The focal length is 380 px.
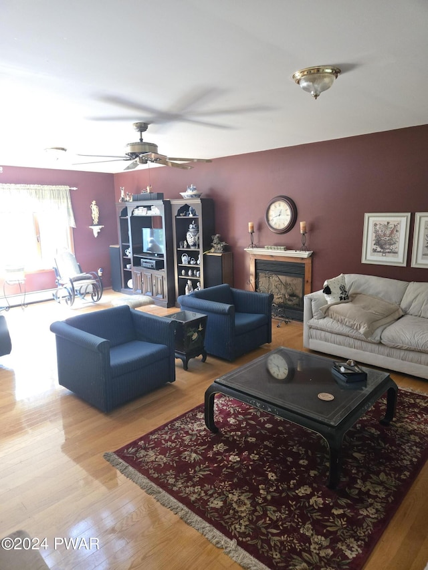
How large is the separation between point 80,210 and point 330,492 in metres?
6.95

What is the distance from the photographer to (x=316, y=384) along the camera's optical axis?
2.69m

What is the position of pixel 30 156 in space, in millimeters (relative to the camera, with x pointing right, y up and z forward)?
(-2762, 1942, 5688)

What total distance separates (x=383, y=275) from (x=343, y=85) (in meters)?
2.60

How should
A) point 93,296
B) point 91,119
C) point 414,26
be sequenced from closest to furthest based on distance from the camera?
point 414,26 → point 91,119 → point 93,296

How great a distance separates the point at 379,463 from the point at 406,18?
2540mm

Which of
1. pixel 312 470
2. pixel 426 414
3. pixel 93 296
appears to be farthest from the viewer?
pixel 93 296

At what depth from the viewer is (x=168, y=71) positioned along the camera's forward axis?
2.47m

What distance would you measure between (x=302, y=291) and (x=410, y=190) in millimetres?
1869

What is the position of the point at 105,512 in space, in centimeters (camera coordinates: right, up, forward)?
(-60, -126, 210)

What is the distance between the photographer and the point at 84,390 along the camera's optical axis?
3.25 m

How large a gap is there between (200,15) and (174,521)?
8.45ft

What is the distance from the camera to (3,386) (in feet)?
12.1

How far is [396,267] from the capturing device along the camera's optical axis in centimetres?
455

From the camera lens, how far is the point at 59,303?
6988 millimetres

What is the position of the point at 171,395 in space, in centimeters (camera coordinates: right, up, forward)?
(-39, -101, 343)

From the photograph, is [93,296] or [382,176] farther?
[93,296]

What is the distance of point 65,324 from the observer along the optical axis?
11.2 ft

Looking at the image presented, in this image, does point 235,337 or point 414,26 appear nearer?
point 414,26

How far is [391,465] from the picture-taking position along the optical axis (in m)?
2.43

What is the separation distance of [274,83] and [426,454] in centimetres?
278

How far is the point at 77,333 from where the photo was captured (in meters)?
3.20

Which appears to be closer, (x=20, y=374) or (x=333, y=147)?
(x=20, y=374)
